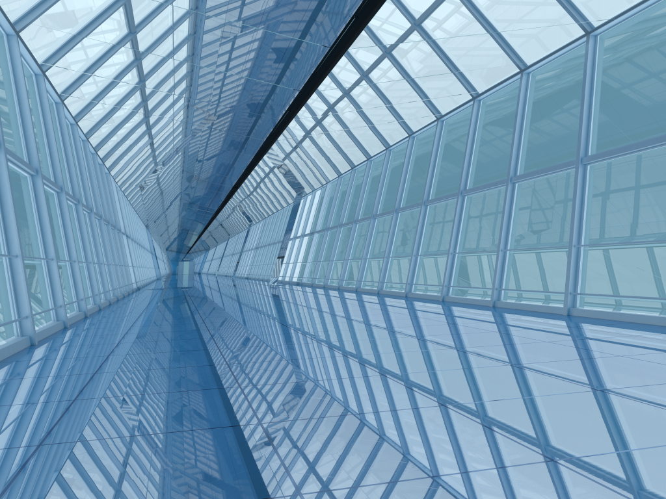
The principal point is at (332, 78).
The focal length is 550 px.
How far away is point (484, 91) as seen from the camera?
1268 cm

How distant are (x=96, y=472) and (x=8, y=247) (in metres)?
5.01

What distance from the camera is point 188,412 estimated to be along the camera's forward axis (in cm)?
302

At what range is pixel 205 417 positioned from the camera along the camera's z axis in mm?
2909

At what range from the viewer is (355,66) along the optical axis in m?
8.44

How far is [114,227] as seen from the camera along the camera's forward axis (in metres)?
19.1

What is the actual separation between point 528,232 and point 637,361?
3802 cm

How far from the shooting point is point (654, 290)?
43.1 metres

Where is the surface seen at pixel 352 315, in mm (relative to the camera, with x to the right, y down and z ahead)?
(311, 3728, 8639)

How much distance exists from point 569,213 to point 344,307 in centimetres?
3691

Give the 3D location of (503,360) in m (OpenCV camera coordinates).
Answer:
(1.35, 2.23, 4.34)

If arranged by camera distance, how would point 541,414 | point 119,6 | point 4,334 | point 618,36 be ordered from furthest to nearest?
point 618,36
point 4,334
point 119,6
point 541,414

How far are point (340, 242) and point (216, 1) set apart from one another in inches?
1223

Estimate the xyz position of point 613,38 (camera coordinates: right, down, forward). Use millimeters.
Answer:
(26156, -3677, 51321)

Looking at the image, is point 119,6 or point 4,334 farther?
point 4,334

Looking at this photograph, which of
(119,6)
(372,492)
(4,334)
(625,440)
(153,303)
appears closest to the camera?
(372,492)

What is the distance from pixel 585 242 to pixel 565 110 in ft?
35.5

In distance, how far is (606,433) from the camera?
2.47m

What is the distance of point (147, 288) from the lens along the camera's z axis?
2304cm

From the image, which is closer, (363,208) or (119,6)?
(119,6)

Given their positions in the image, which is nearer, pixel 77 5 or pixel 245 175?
pixel 77 5

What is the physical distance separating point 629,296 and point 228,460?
6.34 meters

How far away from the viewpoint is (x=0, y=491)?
78.2 inches
